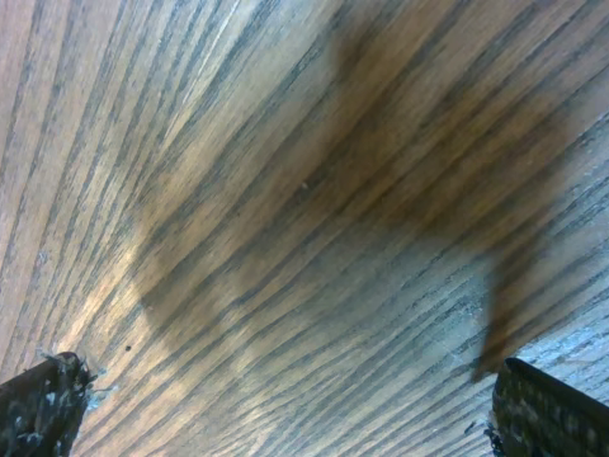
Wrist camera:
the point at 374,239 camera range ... 9.2 centimeters
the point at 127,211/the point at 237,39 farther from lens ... the point at 127,211
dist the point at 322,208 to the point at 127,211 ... 5.1 centimeters
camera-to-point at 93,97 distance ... 9.2 centimeters
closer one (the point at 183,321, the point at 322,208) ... the point at 322,208
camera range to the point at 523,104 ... 7.3 centimeters
